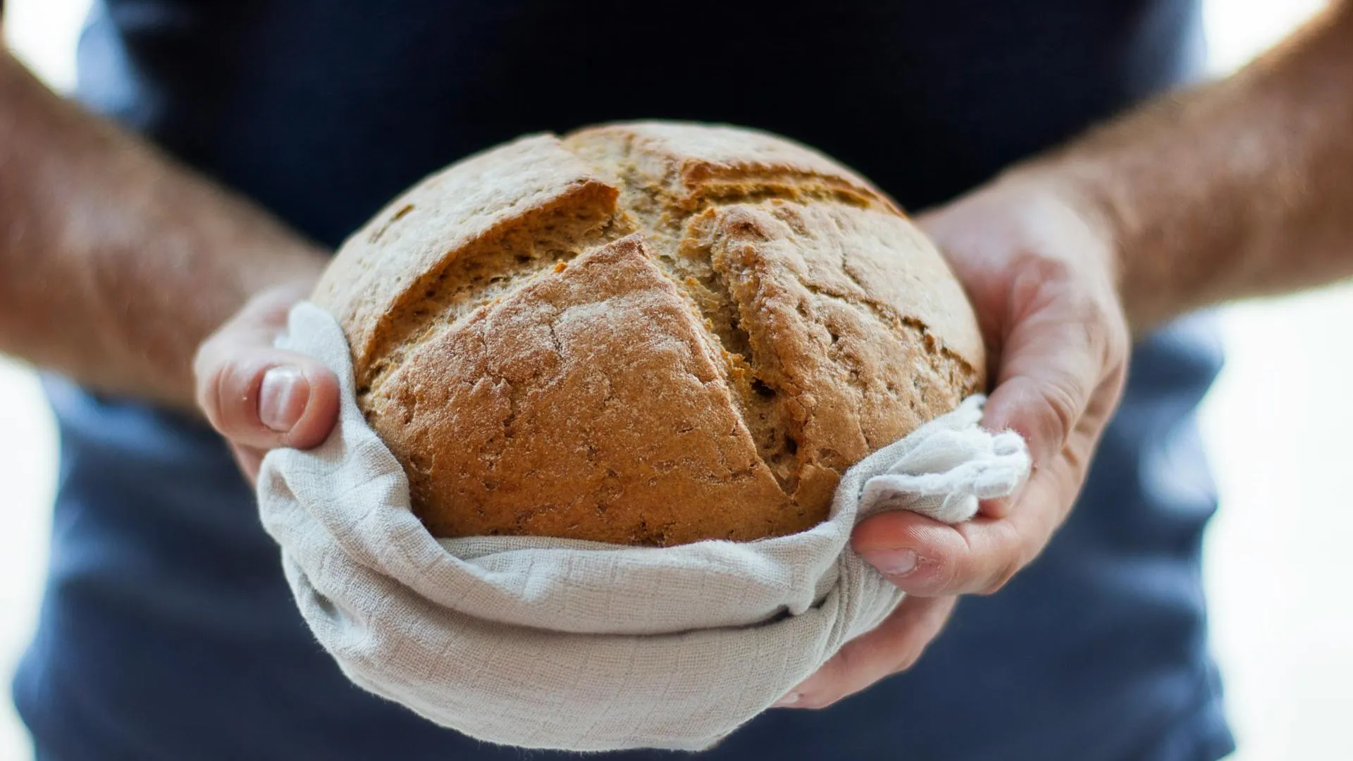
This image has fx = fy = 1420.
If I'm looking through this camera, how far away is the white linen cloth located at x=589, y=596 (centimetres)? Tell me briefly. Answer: About 41.0 cm.
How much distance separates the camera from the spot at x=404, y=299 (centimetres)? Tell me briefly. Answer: Looks like 46.3 cm.
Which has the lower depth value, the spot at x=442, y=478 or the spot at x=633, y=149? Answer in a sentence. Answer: The spot at x=442, y=478 is the nearer one.
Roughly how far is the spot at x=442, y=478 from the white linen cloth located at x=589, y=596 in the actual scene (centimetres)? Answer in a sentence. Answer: I get 6.2 cm.
